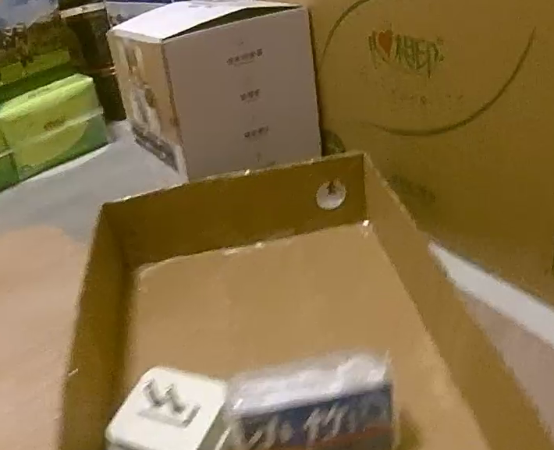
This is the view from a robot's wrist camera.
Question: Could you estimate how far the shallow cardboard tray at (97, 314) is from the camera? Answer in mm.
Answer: 359 millimetres.

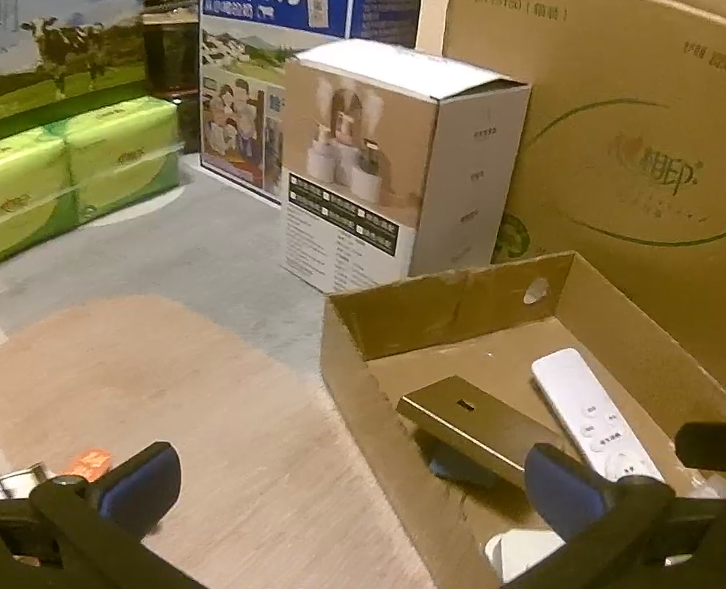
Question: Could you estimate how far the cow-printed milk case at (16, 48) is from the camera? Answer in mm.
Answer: 401 millimetres.

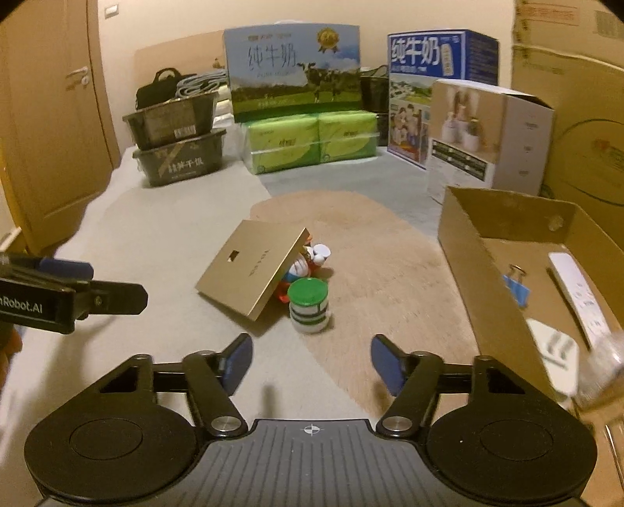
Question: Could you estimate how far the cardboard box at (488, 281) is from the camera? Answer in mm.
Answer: 185 millimetres.

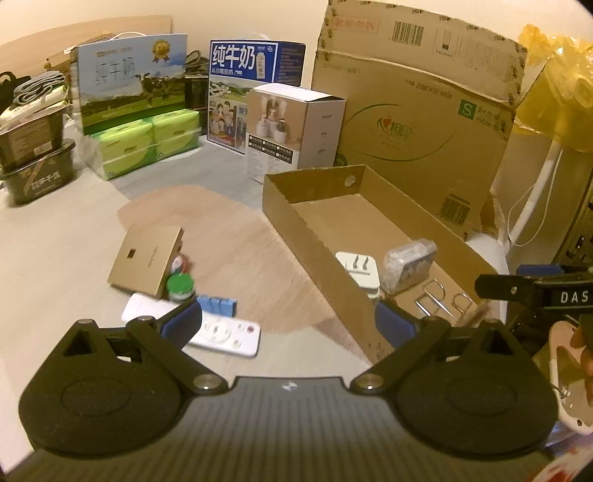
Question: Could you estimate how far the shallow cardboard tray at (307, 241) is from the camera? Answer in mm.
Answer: 336 millimetres.

